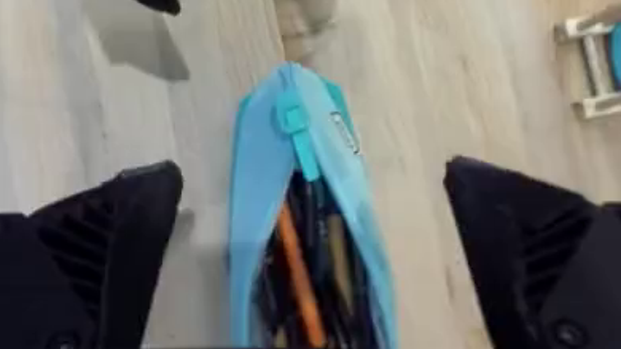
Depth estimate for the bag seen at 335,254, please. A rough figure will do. 40 cm.
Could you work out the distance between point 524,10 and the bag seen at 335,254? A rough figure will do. 27 cm.
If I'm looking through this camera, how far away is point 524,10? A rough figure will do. 49 cm.
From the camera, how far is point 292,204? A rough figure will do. 39 cm.
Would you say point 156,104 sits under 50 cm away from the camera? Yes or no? Yes.
